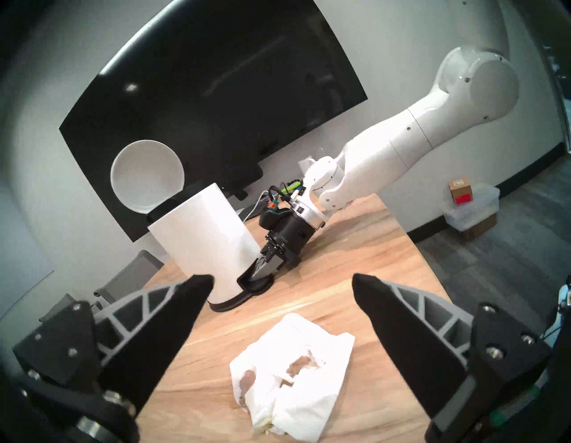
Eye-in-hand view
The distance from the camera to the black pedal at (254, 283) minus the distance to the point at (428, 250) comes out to -839 millimeters.
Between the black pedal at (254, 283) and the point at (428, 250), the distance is 1275 millimeters.
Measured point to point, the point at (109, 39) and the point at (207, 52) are 821 millimeters apart.
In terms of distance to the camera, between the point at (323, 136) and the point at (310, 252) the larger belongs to the point at (323, 136).
